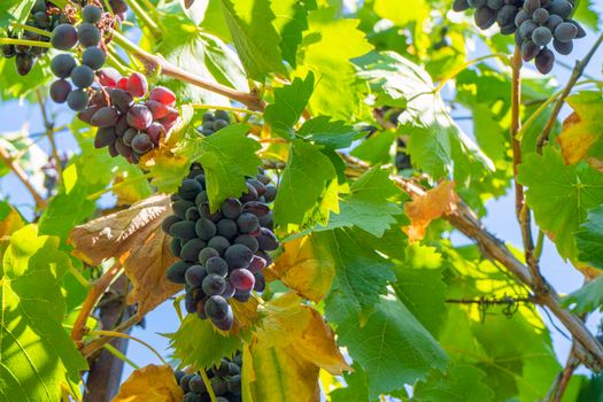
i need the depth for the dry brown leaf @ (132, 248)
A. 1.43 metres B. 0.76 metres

A

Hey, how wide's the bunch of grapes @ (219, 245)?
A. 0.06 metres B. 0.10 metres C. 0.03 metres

B

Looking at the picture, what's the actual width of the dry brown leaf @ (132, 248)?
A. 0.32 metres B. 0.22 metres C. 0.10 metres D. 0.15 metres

C

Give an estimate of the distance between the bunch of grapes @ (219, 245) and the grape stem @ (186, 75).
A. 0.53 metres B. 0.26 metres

B

